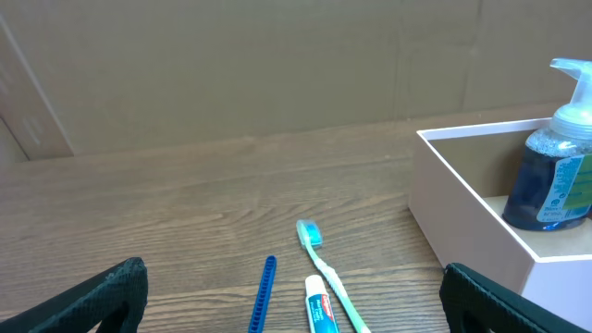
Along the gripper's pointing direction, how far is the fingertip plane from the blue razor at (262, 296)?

125mm

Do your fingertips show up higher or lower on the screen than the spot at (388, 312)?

Higher

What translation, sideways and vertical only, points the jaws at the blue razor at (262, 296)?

Left: 32mm / down: 156mm

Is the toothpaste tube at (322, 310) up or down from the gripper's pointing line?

Down

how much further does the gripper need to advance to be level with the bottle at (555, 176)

180mm

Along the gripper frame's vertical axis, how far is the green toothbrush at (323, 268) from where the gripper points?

Down: 144mm

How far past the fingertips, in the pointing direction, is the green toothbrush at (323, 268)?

148mm

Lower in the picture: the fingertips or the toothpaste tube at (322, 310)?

The toothpaste tube at (322, 310)

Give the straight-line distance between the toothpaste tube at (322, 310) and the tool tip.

169mm

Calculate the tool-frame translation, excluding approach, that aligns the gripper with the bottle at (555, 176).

Right: 246mm / down: 60mm

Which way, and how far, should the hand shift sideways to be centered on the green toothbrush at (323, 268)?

Right: 26mm

